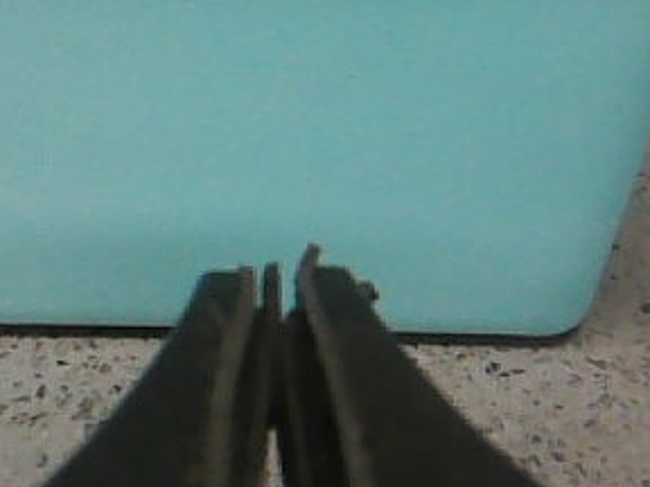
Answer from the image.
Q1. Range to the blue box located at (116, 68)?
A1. 18.0 cm

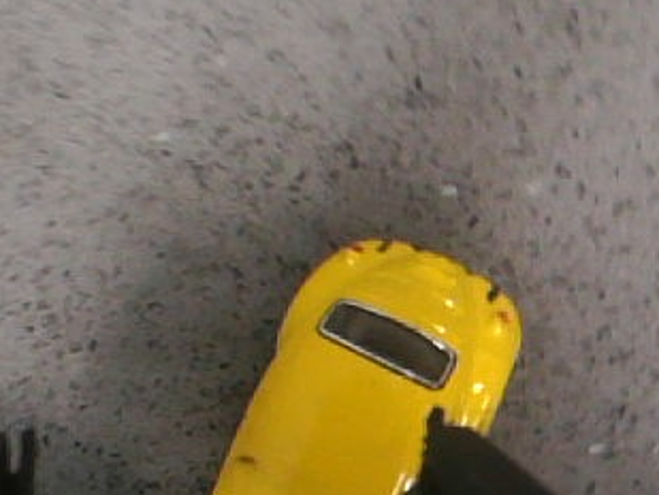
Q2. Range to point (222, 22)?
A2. 25.3 cm

